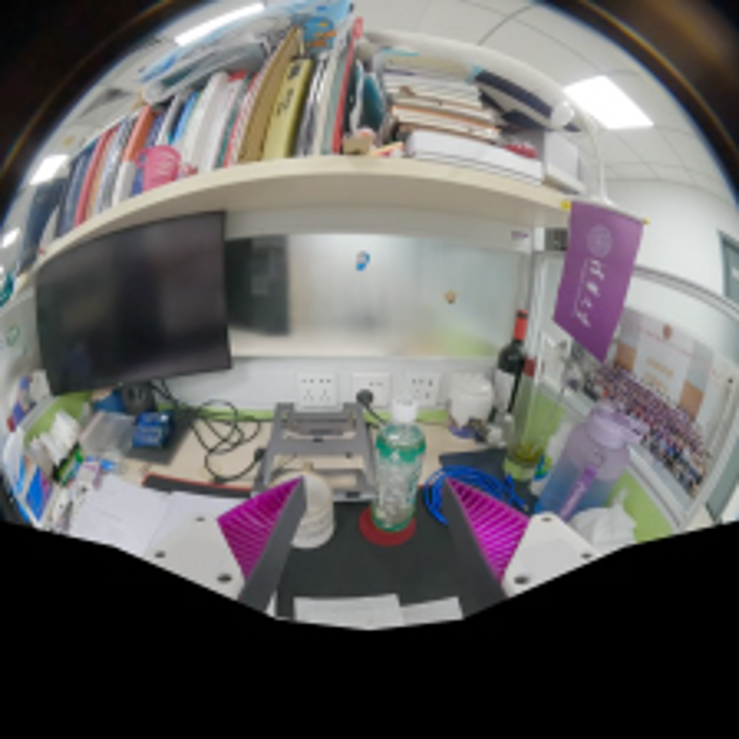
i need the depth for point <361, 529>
approx. 38.2 cm
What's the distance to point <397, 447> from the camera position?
approx. 30.9 cm
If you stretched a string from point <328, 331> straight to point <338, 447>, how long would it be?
approx. 24.6 cm
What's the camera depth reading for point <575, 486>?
approx. 27.5 cm
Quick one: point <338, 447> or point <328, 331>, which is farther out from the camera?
point <328, 331>
